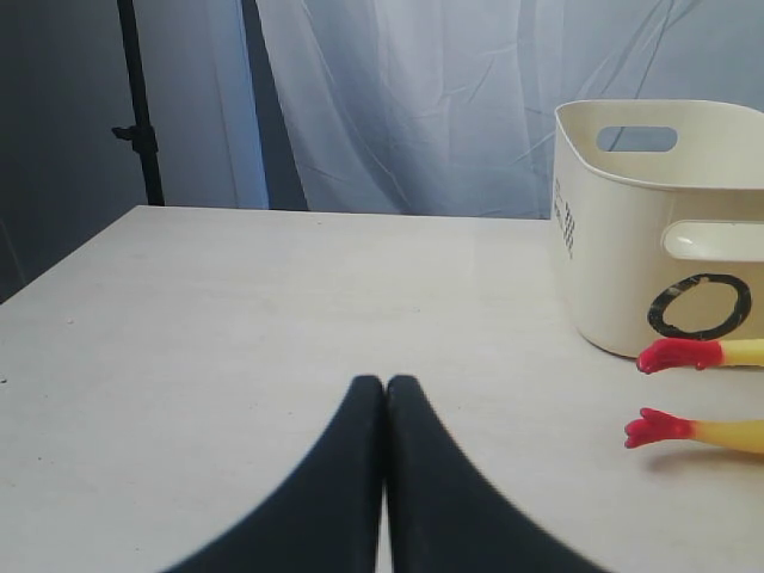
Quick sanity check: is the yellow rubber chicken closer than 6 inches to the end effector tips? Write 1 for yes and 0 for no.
0
